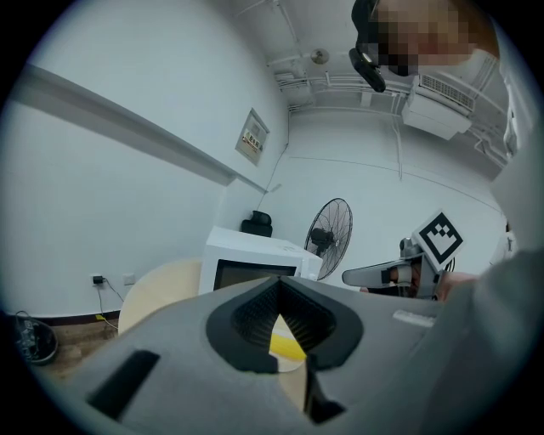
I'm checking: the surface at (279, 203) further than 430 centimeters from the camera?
no

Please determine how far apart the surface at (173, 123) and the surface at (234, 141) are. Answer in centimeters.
59.7

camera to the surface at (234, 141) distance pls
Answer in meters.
1.130

